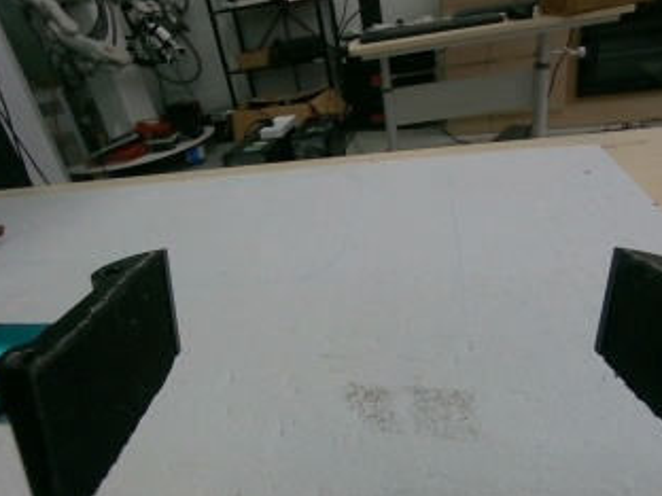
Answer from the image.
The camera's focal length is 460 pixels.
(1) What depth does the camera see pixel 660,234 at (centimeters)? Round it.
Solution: The depth is 27 centimeters.
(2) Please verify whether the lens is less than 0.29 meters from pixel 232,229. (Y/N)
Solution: N
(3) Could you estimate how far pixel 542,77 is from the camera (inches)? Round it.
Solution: 71 inches, roughly.
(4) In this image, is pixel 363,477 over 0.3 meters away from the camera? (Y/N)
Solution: N
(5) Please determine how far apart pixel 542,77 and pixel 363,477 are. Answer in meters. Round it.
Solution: Roughly 1.97 meters.
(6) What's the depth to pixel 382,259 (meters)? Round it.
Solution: Maybe 0.30 meters.
